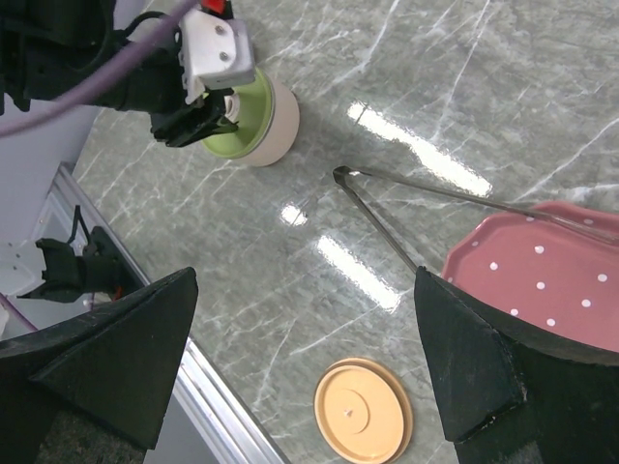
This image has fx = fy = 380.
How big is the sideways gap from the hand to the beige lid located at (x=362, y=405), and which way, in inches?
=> 2.1 in right
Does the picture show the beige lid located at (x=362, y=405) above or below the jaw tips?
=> below
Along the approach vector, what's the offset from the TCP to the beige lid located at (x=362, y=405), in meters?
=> 0.036 m
